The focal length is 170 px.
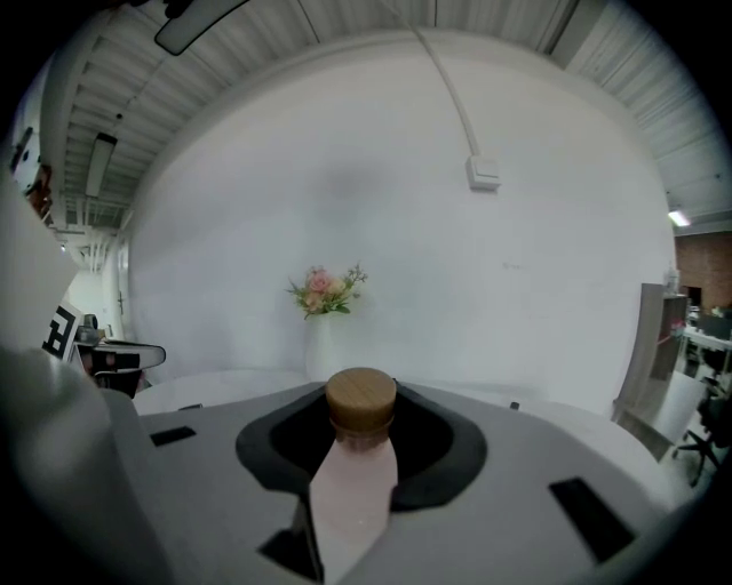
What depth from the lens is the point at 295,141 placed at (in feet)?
1.54

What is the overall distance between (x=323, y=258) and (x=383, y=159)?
0.34m

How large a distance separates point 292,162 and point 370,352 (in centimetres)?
66.8

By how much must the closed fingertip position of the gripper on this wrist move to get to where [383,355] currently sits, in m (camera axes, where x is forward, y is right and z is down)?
(0.362, 0.060, 0.119)

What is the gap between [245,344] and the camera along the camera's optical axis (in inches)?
22.30

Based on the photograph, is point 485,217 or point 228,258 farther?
point 228,258

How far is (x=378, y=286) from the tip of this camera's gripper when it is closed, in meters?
0.36

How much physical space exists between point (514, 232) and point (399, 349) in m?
0.46

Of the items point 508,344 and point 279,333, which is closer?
point 508,344

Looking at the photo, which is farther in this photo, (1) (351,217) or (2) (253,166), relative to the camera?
(2) (253,166)

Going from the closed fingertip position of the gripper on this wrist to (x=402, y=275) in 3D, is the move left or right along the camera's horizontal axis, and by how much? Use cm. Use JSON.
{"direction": "right", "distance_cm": 10.4}

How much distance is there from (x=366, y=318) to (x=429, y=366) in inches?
8.77

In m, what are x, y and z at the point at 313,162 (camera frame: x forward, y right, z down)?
(0.464, -0.164, -0.426)

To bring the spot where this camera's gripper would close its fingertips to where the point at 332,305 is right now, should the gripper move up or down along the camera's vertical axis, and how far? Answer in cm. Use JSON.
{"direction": "up", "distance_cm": 2.8}

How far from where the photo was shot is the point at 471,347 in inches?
16.56

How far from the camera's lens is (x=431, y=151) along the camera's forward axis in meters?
0.40

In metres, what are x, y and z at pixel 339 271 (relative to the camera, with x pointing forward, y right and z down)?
(0.475, -0.072, -0.066)

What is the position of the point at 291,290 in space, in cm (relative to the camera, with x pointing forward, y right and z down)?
(51.0, -22.8, -1.2)

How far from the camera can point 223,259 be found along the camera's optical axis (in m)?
0.56

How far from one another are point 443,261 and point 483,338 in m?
0.24

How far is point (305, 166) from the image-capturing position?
0.47m

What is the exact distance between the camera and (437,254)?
423mm

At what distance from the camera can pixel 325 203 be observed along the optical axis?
469mm

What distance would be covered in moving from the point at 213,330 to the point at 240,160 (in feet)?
2.43

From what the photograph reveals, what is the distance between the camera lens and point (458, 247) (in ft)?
1.35
